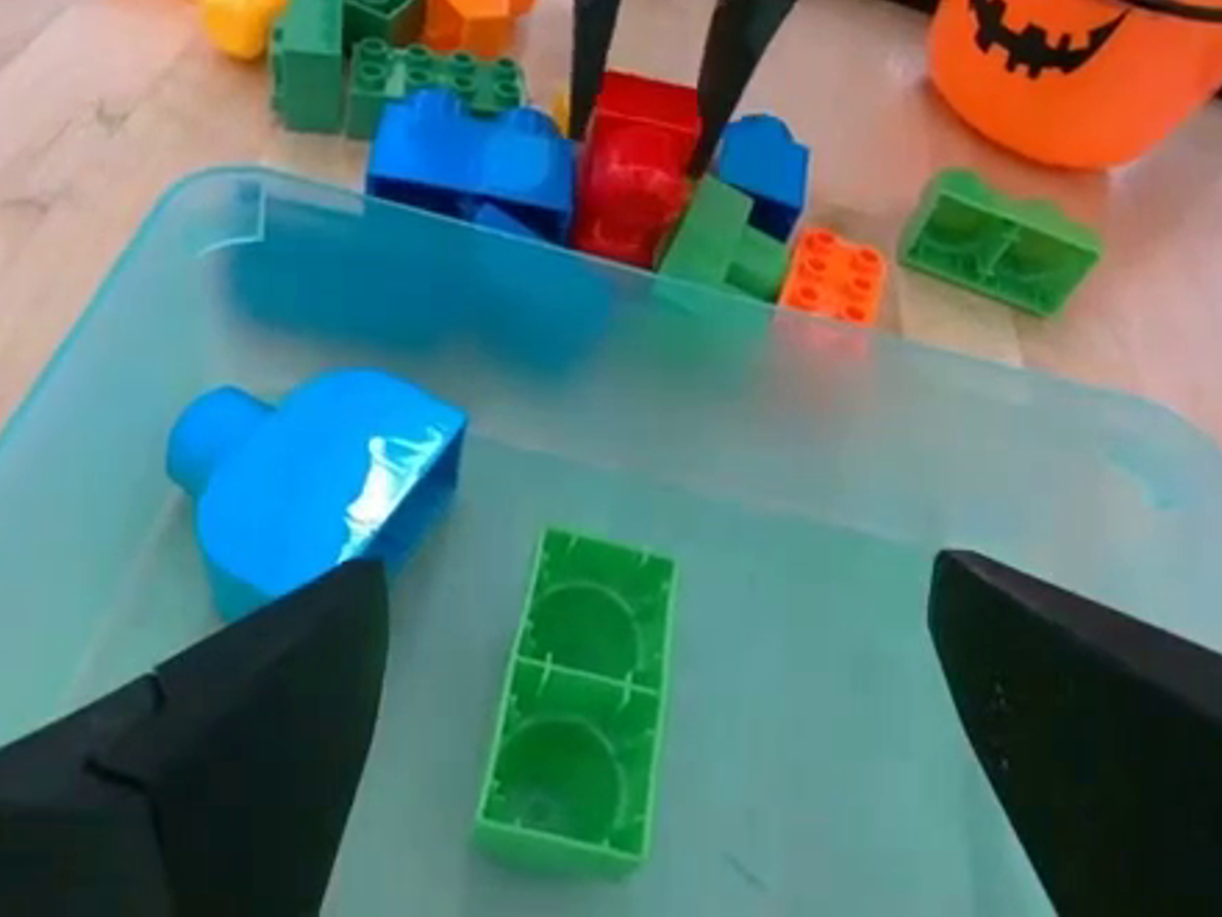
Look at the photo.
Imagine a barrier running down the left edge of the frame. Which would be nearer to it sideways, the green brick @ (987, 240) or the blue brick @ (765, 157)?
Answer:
the blue brick
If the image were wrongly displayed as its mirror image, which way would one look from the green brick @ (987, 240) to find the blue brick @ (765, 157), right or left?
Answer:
right
